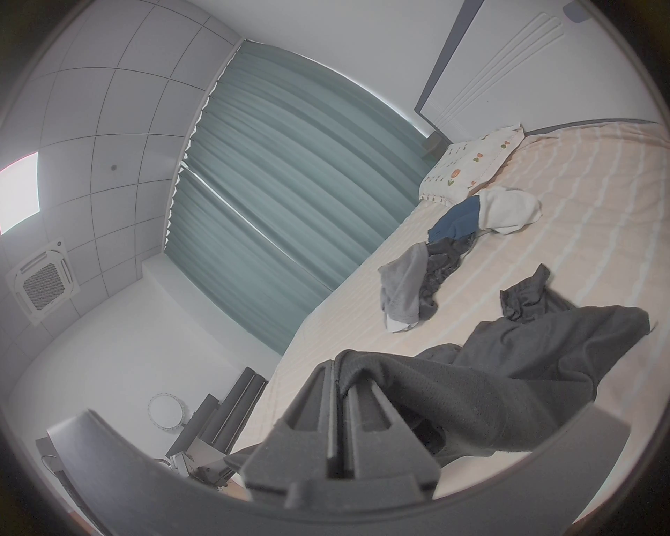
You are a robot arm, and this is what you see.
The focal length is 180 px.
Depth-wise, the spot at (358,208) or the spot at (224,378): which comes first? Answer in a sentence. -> Of the spot at (358,208) and the spot at (224,378), the lower depth value goes to the spot at (358,208).
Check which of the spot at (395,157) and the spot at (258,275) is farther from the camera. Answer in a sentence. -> Depth comparison of the spot at (395,157) and the spot at (258,275): the farther is the spot at (258,275).
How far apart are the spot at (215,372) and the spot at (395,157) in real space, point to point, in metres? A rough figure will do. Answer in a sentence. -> Going straight from the spot at (215,372) to the spot at (395,157) covers 3.4 m.
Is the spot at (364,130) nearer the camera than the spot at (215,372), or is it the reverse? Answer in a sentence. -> Comparing the spot at (364,130) and the spot at (215,372), the smaller distance from the camera belongs to the spot at (364,130).
